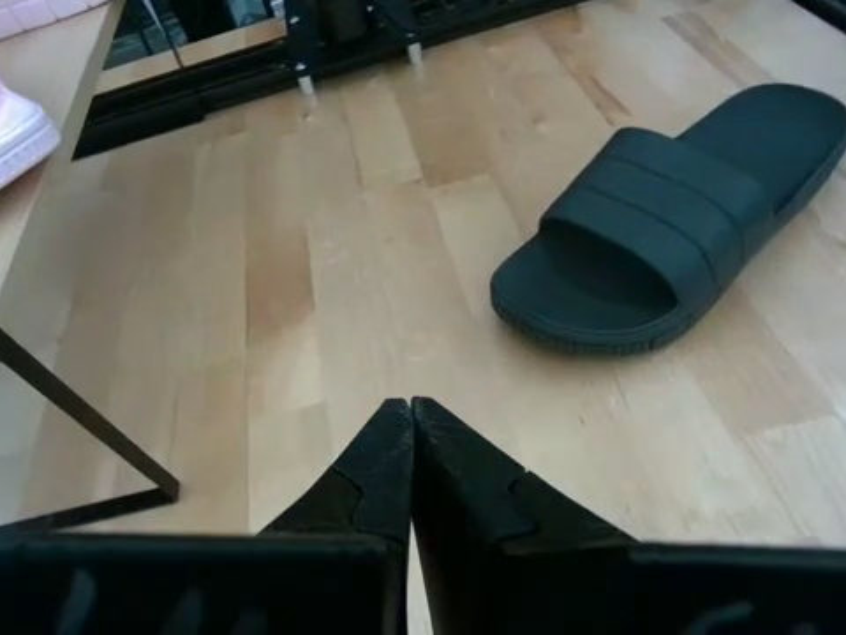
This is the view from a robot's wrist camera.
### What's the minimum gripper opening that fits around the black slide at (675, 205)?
It measures about 3.7 in.

